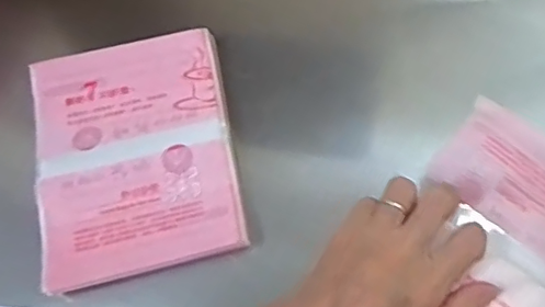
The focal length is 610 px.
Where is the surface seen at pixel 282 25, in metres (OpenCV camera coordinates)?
(0.015, -0.157, 0.742)

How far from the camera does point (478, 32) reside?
464mm

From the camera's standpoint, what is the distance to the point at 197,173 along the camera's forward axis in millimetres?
415

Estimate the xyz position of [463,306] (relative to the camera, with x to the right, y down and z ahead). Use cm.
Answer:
(11.3, 8.9, 35.0)

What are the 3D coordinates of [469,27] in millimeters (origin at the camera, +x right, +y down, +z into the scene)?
(158, -100, 466)

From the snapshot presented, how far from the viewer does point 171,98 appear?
17.15 inches

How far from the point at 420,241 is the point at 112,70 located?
0.814 ft

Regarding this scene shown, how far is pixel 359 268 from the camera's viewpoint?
0.349 metres

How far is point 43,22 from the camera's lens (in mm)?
645

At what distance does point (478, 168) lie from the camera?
1.313 ft

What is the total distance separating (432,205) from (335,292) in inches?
2.95

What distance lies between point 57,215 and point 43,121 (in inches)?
2.81

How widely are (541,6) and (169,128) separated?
29.4 centimetres

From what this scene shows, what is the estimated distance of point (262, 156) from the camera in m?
0.815

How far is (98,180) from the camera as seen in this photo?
41.6 centimetres

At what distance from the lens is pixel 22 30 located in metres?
0.643
